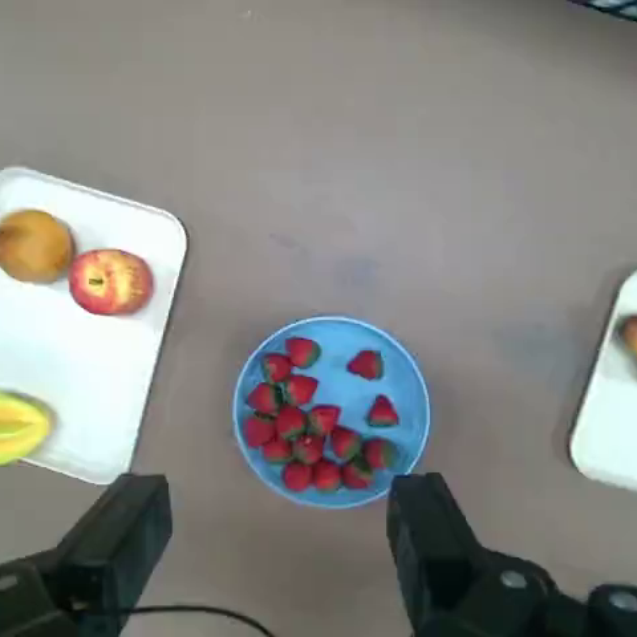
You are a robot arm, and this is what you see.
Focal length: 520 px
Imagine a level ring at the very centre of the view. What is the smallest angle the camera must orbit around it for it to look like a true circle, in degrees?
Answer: 7
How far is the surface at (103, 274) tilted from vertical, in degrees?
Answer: 86
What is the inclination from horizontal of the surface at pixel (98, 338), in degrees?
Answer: 0
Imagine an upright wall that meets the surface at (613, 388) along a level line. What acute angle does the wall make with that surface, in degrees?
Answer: 90
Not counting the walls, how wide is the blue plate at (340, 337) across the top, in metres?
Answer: 0.189
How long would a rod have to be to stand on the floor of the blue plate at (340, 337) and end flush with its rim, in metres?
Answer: 0.021
